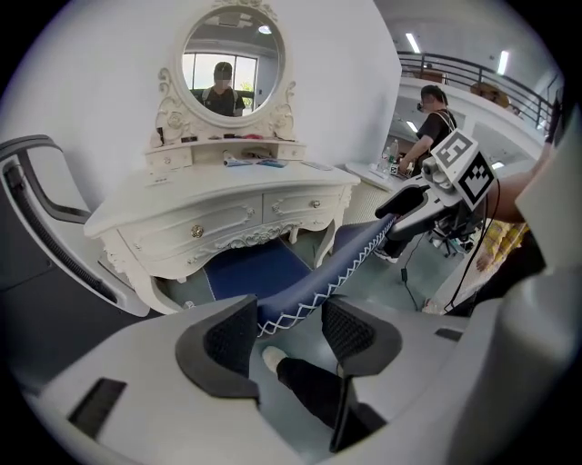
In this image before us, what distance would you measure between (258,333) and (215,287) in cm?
47.6

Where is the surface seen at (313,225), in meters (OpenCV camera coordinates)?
(0.103, -0.022, 0.603)

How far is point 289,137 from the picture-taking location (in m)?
0.664

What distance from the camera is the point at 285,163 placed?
0.575 metres

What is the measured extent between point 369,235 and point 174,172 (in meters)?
0.570

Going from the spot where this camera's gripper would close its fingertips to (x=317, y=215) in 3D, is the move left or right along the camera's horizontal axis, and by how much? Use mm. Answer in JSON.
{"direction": "right", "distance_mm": 111}

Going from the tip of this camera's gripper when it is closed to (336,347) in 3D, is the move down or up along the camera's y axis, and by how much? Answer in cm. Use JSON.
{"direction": "down", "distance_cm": 2.2}

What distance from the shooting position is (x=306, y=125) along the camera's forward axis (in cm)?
69.3

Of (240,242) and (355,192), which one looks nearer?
(240,242)

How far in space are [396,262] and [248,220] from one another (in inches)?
61.53

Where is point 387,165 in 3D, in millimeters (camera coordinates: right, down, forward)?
(931, -621, 1070)

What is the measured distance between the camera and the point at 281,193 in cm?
42.5

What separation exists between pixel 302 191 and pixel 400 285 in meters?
1.327

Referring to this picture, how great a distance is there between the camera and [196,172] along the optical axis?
14.80 inches

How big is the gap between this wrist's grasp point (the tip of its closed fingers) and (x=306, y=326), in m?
0.840

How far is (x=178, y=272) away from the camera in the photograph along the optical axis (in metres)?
0.334

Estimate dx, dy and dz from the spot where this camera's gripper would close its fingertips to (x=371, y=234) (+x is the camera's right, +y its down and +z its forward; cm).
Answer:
(7.2, -4.9, 1.3)

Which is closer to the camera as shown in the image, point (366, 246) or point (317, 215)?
point (366, 246)

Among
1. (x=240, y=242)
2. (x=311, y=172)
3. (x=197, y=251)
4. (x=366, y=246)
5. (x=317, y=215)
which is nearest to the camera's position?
(x=366, y=246)

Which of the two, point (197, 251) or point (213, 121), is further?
point (213, 121)

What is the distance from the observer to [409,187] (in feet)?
0.636

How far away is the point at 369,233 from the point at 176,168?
0.612 meters

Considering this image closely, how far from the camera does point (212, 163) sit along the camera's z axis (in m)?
0.462

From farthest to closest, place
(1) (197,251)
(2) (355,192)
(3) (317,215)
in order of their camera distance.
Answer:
(2) (355,192), (3) (317,215), (1) (197,251)

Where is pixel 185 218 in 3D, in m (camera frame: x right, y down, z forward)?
(-0.246, -0.029, 0.278)

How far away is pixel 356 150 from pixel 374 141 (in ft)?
1.132

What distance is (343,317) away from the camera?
6.7 centimetres
